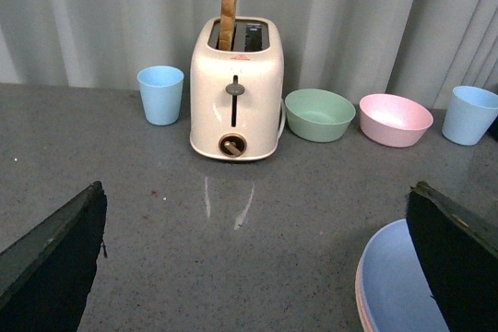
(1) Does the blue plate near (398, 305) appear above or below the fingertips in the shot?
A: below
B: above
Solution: A
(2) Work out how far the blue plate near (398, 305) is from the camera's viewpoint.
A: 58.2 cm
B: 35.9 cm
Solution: B
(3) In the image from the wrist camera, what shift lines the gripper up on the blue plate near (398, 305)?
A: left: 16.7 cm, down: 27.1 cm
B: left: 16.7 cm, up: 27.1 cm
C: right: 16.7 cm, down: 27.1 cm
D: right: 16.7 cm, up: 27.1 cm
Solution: C
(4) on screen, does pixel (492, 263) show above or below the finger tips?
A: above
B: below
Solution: B
